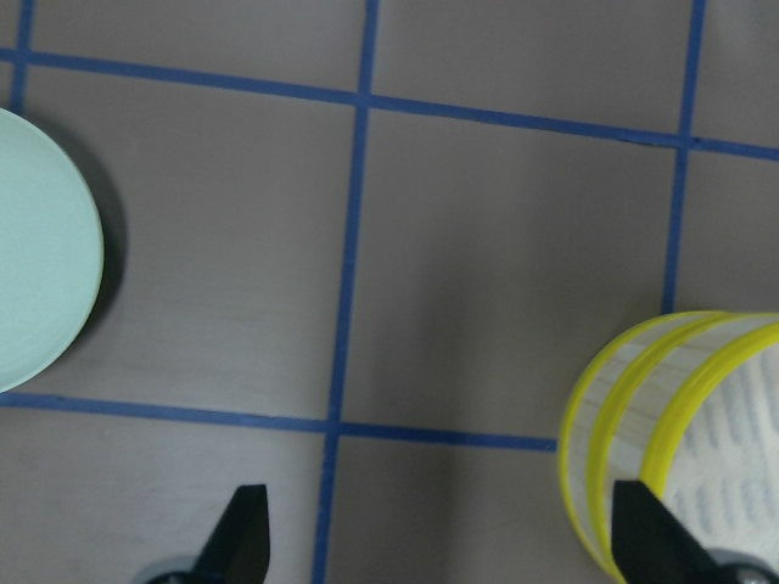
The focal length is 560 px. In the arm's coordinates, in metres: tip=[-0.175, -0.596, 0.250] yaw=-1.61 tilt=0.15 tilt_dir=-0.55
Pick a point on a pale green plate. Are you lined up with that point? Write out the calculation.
Pale green plate: at (50, 219)
Spot straight below the gripper: (385, 380)
Gap right in the picture ~ -0.234 m
Gap up in the picture ~ 0.117 m
Picture right, in the arm's axes = (cos(yaw), sin(yaw)) = (cos(-1.61), sin(-1.61)) = (-0.039, -0.999)
Picture up, in the arm's axes = (-sin(yaw), cos(yaw)) = (0.999, -0.039)
Move = gap right * picture right + gap up * picture up = -0.234 * (-0.039, -0.999) + 0.117 * (0.999, -0.039) = (0.126, 0.229) m
Goal = tip + move = (-0.175, -0.596) + (0.126, 0.229) = (-0.049, -0.367) m
Distance to move = sqrt(0.126**2 + 0.229**2) = 0.261 m
Lined up (within 0.02 m)? 0.261 >= 0.02, so no
